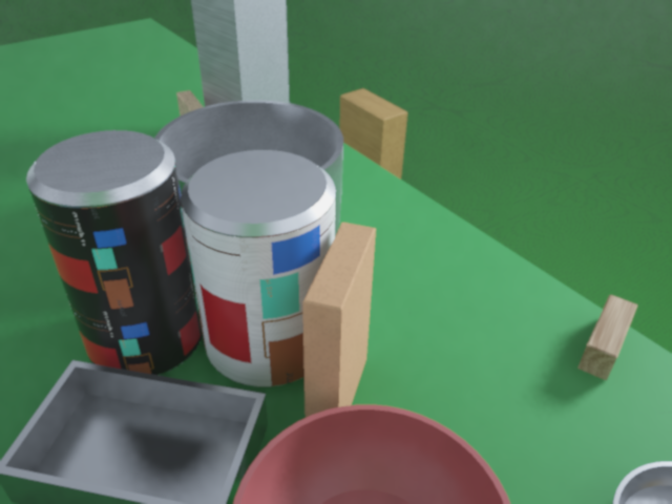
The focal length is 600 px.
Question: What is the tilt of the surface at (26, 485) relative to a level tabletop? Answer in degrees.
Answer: 90

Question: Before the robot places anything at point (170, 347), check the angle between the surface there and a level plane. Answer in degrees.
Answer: 90

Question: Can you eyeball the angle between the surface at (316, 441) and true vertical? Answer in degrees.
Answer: 18

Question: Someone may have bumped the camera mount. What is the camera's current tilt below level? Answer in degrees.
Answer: 38

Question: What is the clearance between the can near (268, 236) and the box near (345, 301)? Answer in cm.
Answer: 0.4

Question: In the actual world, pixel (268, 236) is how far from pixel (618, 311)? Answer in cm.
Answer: 21.9

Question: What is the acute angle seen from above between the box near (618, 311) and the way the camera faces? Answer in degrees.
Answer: 33

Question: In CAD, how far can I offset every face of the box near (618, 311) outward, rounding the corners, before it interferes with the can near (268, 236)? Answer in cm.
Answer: 14.1

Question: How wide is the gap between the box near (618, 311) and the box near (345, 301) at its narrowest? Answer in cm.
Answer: 12.1

